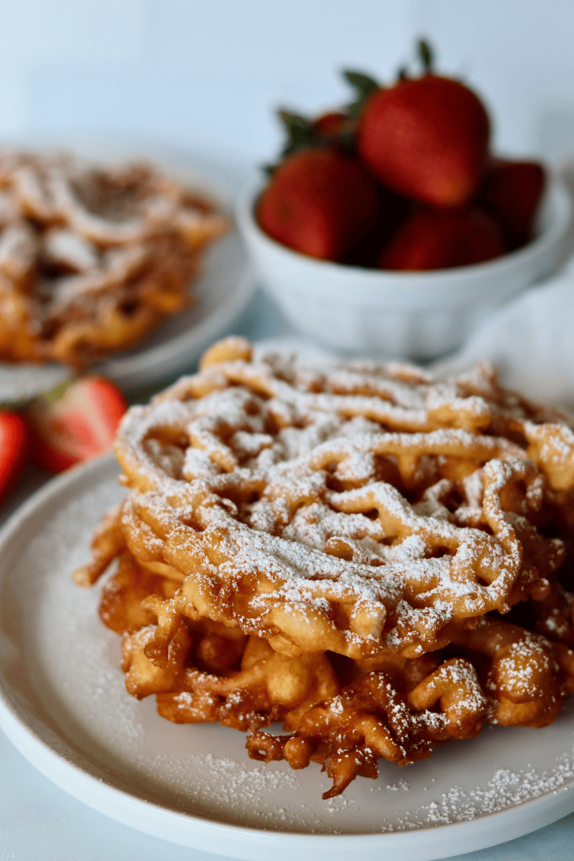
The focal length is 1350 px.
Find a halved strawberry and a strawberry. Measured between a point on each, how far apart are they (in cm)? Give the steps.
Halved strawberry: at (75, 422), depth ≈ 35.0 cm
Strawberry: at (425, 139), depth ≈ 34.8 cm
Gap across the image ≈ 11.6 cm
Depth gap = 35.0 − 34.8 = 0.2 cm
Total distance = √(gap across the image² + depth gap²) = √(11.6² + 0.2²) = 11.6 cm
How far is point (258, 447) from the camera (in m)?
0.278
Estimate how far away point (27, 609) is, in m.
0.286
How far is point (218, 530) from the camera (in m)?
0.254
